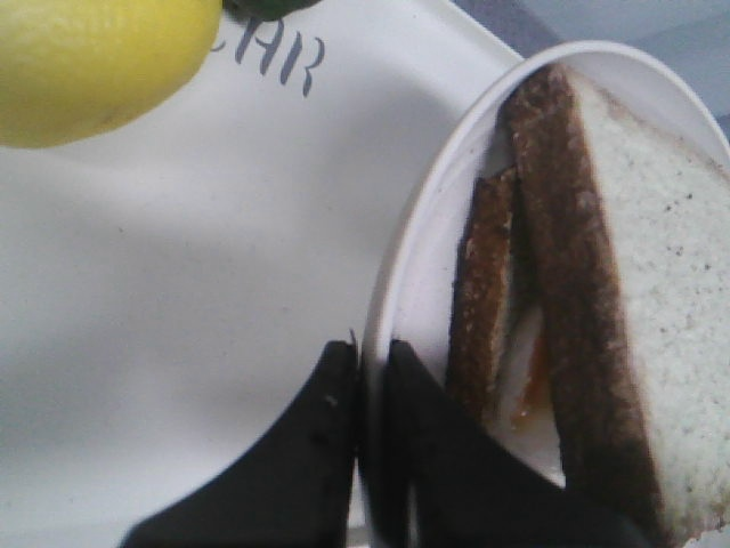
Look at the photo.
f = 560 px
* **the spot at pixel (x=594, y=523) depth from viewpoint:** 6.1 centimetres
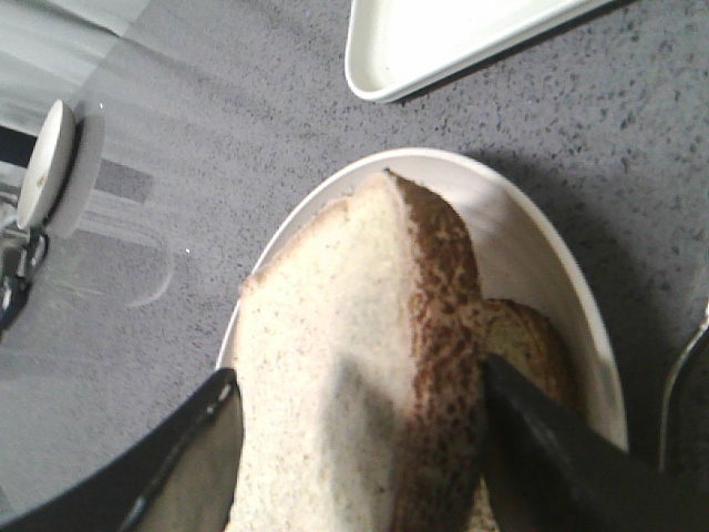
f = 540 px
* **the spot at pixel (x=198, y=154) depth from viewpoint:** 43.2 centimetres
